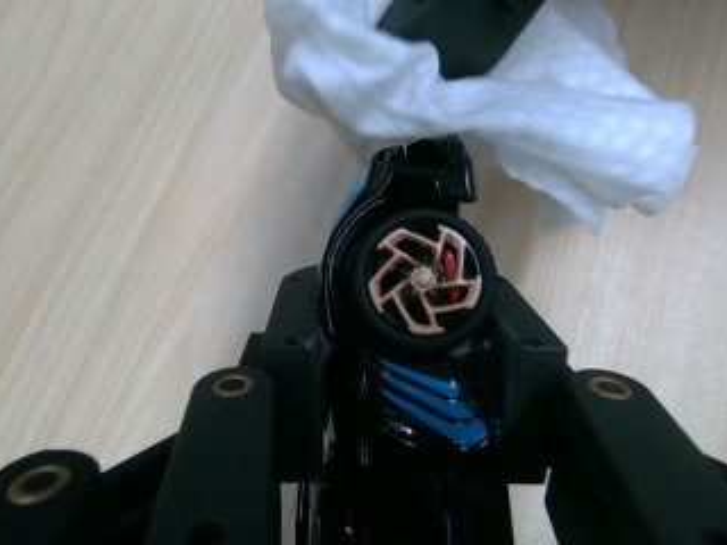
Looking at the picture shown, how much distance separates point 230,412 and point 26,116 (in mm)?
193

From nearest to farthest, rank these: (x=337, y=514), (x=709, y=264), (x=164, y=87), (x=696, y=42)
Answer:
(x=337, y=514) → (x=709, y=264) → (x=696, y=42) → (x=164, y=87)

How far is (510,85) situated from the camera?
0.08 metres

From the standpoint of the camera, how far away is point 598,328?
0.14m

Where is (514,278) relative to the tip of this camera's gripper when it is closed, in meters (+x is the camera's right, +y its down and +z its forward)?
(0.039, -0.006, 0.036)

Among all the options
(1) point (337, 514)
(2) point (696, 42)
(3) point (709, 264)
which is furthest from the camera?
(2) point (696, 42)

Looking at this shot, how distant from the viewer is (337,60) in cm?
7.8

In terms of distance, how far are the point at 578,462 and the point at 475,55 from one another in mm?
67

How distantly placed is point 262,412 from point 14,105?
203mm

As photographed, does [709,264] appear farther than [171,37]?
No

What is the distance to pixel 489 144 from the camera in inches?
3.53

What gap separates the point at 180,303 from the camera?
16.1 centimetres

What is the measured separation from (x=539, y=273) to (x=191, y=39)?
0.519 feet

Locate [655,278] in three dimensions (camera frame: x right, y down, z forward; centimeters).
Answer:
(8.4, 0.2, 14.5)

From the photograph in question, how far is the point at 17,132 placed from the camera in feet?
0.62

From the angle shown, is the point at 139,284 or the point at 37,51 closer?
the point at 139,284

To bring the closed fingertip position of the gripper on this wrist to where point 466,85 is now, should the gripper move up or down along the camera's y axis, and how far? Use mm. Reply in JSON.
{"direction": "up", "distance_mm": 39}

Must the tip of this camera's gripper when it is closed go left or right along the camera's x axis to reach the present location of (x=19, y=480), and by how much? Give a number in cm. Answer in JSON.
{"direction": "left", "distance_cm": 4.5}

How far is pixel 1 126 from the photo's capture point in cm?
19.3

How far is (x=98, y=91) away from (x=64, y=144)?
2.5 centimetres

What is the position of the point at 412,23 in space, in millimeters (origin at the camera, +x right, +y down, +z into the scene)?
(8, -42, 84)

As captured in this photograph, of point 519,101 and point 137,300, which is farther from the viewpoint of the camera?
point 137,300

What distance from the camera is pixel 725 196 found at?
149 mm

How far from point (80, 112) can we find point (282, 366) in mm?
171

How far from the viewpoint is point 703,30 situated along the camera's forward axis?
16.6 centimetres

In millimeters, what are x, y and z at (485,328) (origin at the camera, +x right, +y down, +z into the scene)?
(20, 9, 83)

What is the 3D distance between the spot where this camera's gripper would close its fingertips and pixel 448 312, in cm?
3.3
